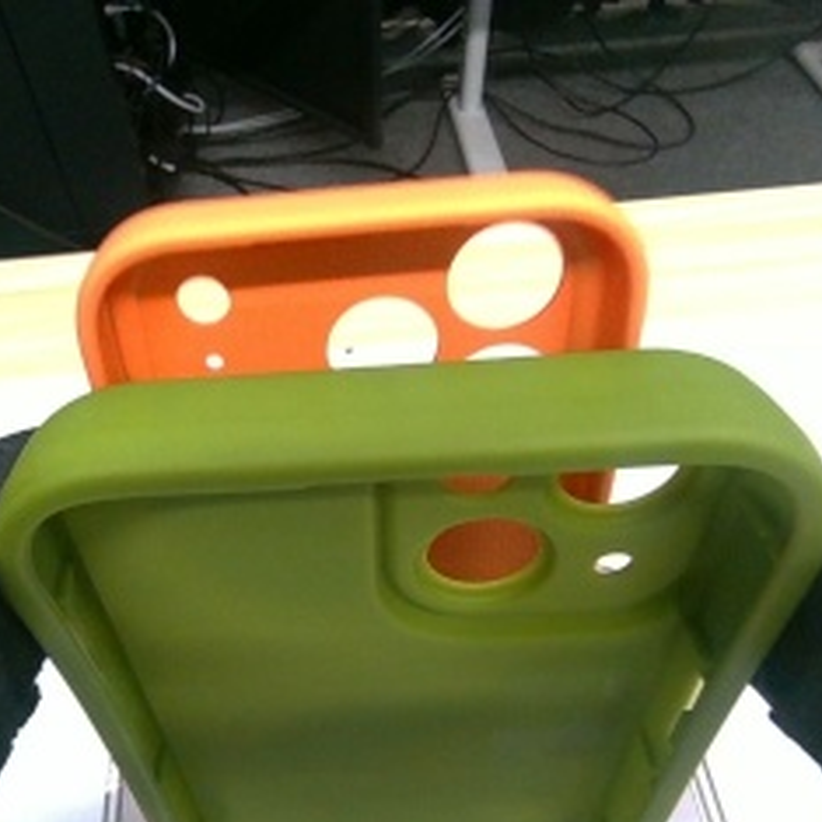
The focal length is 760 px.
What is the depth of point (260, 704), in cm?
9.3
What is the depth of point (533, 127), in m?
1.506
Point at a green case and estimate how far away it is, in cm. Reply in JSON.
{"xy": [341, 690], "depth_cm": 9.1}
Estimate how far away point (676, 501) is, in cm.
7.6
